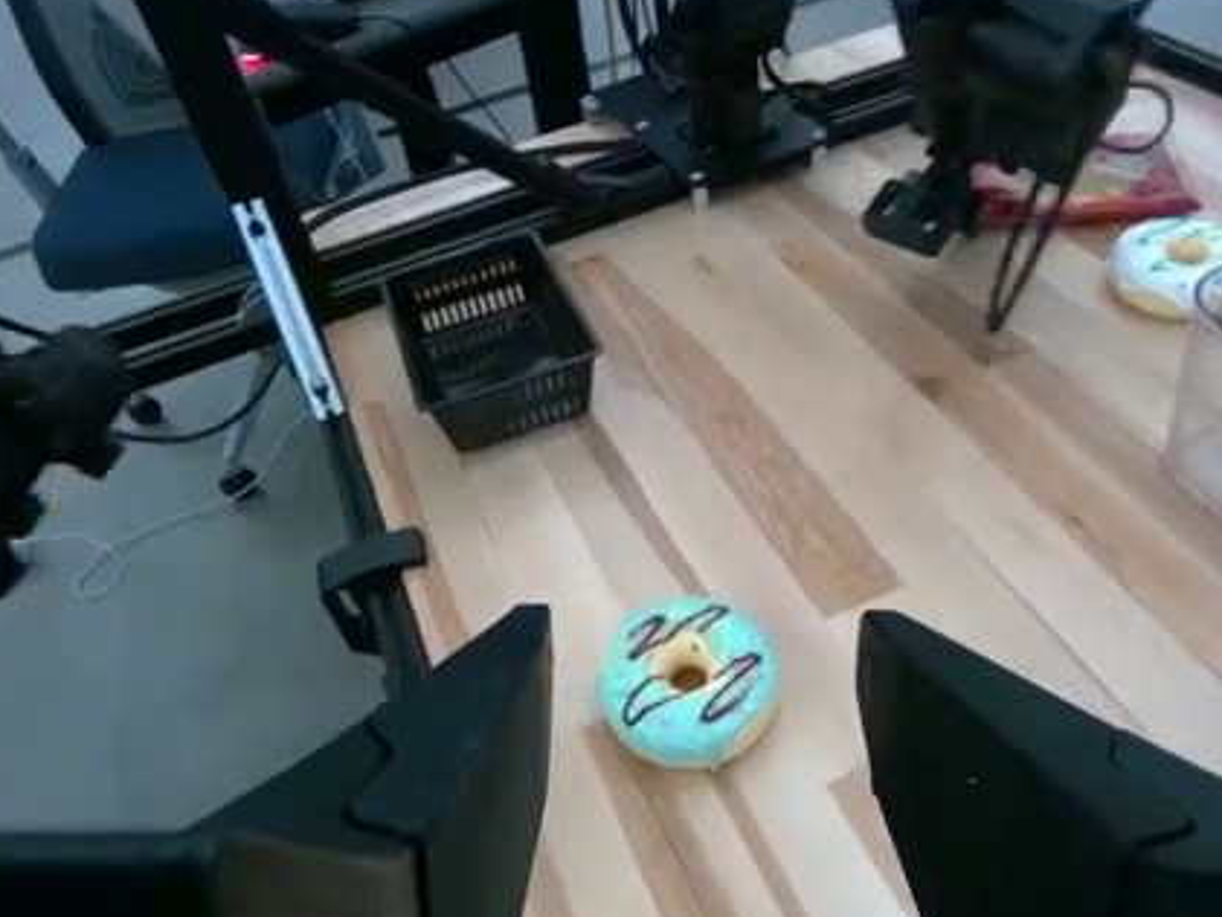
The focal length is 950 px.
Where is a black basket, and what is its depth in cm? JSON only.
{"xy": [497, 346], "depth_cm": 64.7}
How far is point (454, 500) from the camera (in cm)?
56.2
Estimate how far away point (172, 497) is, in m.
2.002
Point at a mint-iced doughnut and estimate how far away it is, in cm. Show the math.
Pixel: (692, 671)
Opposite edges: (599, 683), (776, 683)
Size in pixels = 776 - 599 = 177 px
Physical size ≈ 7.9 cm
Distance = focal length * physical size / size in pixels = 950 * 7.9 / 177 = 42.4 cm
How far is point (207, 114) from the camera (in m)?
0.584
